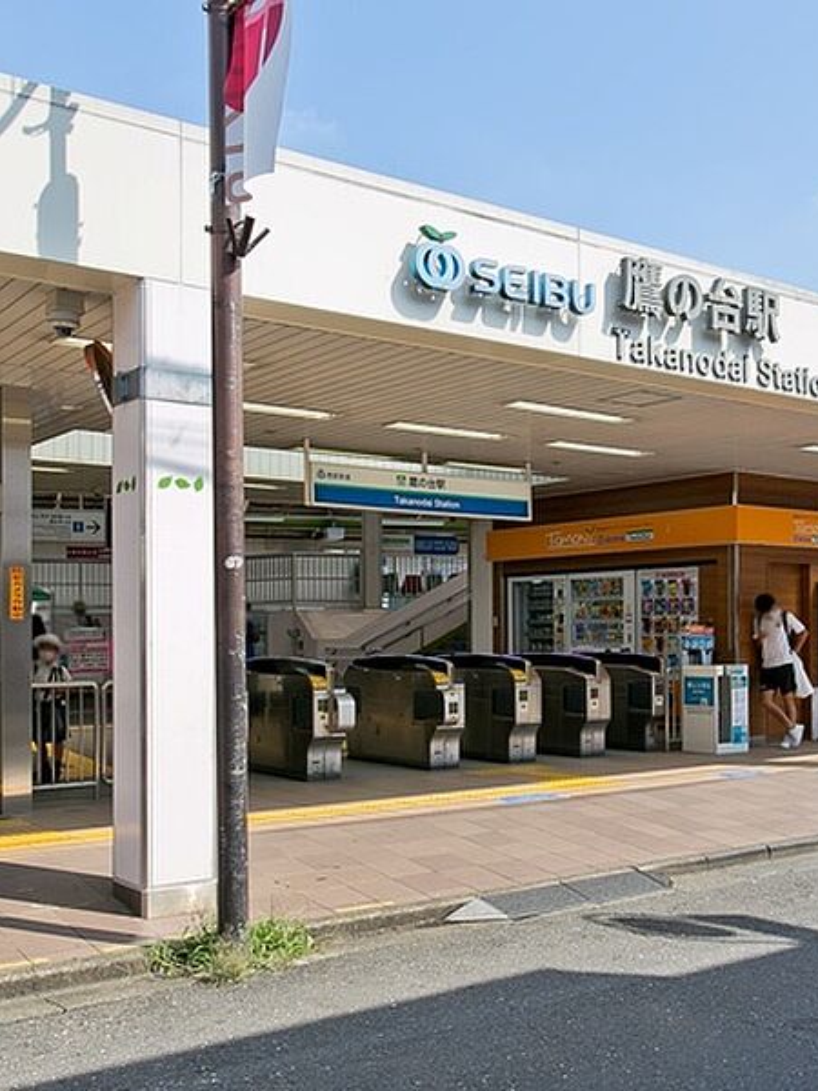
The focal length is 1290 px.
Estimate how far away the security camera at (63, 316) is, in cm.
719.9
